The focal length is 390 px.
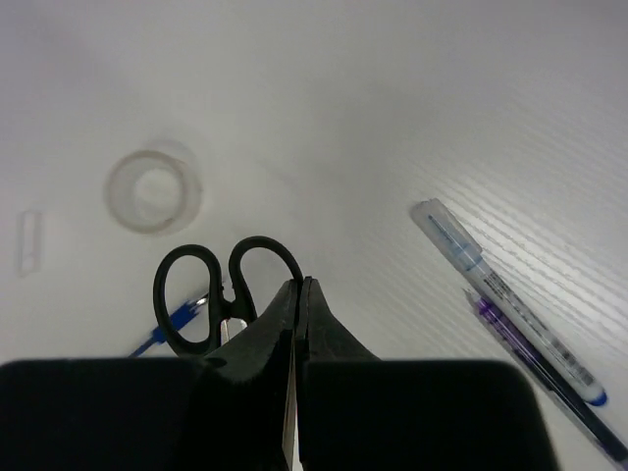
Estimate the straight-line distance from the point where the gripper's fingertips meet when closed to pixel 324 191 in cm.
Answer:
8.7

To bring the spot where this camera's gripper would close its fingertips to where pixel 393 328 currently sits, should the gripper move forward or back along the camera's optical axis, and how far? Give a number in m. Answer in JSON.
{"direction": "forward", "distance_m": 0.064}

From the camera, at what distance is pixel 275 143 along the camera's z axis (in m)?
0.228

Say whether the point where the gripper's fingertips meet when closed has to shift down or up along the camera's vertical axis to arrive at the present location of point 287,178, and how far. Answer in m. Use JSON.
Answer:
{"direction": "up", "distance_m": 0.054}

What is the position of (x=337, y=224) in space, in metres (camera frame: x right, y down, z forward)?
(0.012, -0.008, 0.221)

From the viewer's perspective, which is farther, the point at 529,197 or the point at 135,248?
the point at 135,248

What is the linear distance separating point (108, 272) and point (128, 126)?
93 mm

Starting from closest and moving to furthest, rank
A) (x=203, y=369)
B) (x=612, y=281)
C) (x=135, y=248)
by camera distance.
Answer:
(x=203, y=369)
(x=612, y=281)
(x=135, y=248)

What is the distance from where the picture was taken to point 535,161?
206 millimetres

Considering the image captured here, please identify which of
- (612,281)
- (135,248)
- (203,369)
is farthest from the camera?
(135,248)

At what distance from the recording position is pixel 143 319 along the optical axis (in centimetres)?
23.6

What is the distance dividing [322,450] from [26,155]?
30.4cm

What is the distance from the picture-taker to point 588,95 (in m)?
0.204

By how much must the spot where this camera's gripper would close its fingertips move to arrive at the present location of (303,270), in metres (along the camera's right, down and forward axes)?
(-0.002, -0.001, 0.073)

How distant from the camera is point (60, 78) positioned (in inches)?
9.93

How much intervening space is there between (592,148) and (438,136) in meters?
0.079

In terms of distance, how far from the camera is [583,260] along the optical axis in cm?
20.0

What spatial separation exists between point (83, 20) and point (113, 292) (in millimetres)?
179

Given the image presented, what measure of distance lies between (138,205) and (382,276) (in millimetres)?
154

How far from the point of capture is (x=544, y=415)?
0.200m

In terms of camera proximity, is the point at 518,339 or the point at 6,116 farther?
the point at 6,116

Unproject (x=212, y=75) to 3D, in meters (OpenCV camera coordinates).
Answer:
(-0.063, -0.100, 0.236)

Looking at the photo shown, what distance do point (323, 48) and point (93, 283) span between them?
0.201 m

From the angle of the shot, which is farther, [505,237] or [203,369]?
[505,237]

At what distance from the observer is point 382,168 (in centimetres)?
21.8

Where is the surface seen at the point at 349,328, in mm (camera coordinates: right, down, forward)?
(19, 50, 217)

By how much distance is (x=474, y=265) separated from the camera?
206 mm
